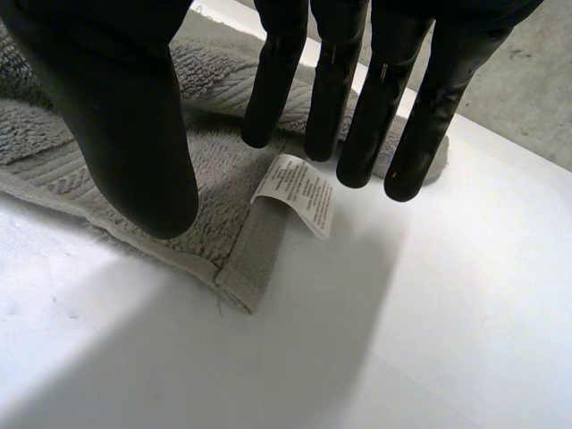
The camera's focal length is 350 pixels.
Q1. How far off is the spot at [567, 209] from whoever took this picture?
A1. around 0.431 m

Q2. depth of the spot at [529, 194]
A2. around 0.424 m

Q3. How much distance separates the camera from the spot at [546, 171]?
A3. around 0.498 m

Q4. Range to the spot at [487, 143]?
A4. around 0.495 m

Q5. what depth is the spot at [474, 118] at
A5. around 0.561 m

